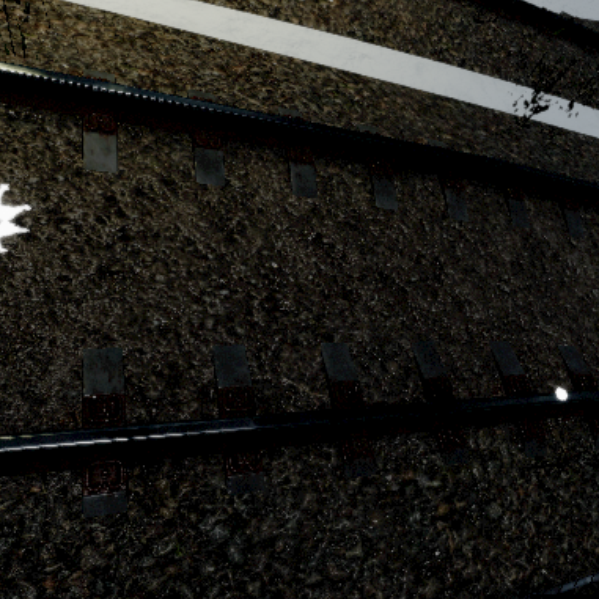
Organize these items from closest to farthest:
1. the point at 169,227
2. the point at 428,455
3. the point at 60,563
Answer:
the point at 60,563, the point at 428,455, the point at 169,227

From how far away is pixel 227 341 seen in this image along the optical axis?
283cm

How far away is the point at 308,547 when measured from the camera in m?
2.45

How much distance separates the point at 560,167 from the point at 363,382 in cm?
352

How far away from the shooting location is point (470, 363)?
3.32 m

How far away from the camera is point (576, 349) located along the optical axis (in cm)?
374

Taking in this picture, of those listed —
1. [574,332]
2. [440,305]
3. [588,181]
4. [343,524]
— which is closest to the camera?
[343,524]

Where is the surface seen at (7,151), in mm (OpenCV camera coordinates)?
(-1584, -799, 2977)

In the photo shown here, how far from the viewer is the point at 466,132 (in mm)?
4705

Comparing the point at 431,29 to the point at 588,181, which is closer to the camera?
the point at 588,181

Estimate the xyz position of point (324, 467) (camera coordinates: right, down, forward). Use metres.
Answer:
(0.14, 0.90, 2.63)

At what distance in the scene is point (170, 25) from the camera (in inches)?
164

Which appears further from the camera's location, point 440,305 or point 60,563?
point 440,305

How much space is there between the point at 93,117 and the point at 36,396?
5.67ft

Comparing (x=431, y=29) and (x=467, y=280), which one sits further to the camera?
(x=431, y=29)

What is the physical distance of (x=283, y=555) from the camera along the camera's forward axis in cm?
240

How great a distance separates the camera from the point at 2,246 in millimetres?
2709

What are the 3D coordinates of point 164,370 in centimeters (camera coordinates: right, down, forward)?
(-68, 37, 264)

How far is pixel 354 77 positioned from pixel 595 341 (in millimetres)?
3108

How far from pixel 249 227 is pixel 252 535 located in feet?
5.98

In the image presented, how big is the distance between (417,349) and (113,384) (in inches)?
71.4

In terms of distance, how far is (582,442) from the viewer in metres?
3.29

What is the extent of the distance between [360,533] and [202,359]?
124 cm
